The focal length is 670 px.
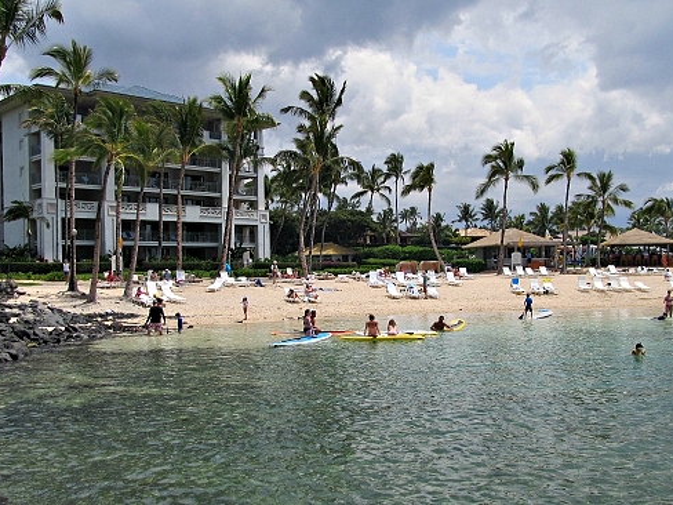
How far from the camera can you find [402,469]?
9.10 meters

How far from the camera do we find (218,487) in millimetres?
8538

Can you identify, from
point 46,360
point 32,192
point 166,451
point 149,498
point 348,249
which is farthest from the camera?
point 348,249

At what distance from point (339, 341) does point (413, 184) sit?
31.8 meters

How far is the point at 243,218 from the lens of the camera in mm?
61316

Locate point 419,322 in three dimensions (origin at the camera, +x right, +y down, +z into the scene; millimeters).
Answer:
(3462, 2888, 27797)

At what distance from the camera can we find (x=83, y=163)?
182 feet

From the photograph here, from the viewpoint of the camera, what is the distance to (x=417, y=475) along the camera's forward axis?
29.1 feet

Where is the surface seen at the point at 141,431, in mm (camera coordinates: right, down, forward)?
(-3239, 2965, 11196)

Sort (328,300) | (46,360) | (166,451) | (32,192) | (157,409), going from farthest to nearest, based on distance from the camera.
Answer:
(32,192), (328,300), (46,360), (157,409), (166,451)

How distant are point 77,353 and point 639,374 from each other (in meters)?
15.2

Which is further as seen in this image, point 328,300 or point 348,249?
point 348,249

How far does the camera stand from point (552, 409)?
1228 cm

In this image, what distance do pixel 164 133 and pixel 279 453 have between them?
26355 millimetres

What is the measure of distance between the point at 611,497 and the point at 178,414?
7.54m

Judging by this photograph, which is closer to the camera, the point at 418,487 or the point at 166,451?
the point at 418,487

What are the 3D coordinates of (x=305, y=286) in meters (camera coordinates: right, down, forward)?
(-1.65, 1.80, 35.75)

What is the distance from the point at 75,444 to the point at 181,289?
24766 mm

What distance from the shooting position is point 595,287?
122 ft

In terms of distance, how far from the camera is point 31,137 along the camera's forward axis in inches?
2165

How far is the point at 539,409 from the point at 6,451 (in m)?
8.97

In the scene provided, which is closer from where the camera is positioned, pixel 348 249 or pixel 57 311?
pixel 57 311

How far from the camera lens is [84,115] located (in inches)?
2216
